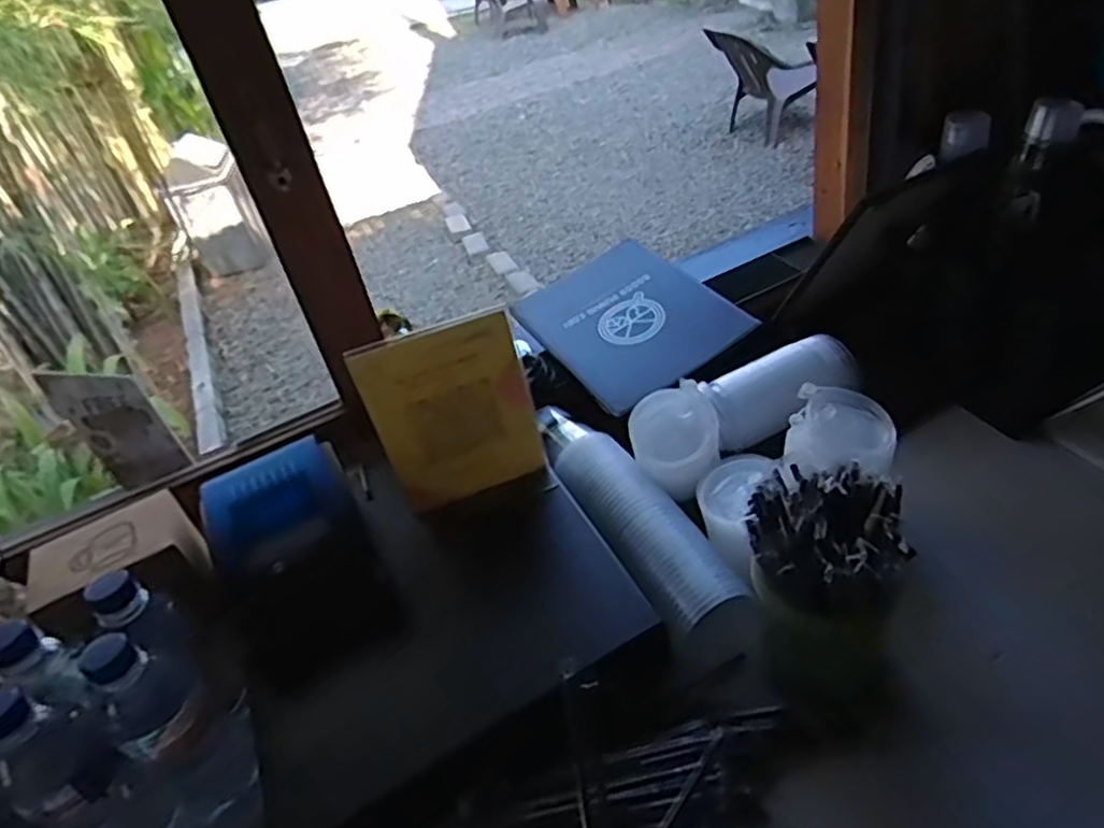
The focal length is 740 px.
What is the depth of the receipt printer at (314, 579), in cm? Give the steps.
Opposite edges: (250, 461), (340, 659)
Physical span ≈ 20.1 cm
Apparent span = √((340 - 250)² + (659 - 461)²) = 217 px
Depth = focal length · physical span / apparent span = 740 · 20.1 / 217 = 68.5 cm
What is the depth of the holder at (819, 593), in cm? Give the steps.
Opposite edges: (824, 470), (848, 724)
Physical span ≈ 21.3 cm
Apparent span = √((848 - 824)² + (724 - 470)²) = 255 px
Depth = focal length · physical span / apparent span = 740 · 21.3 / 255 = 61.8 cm
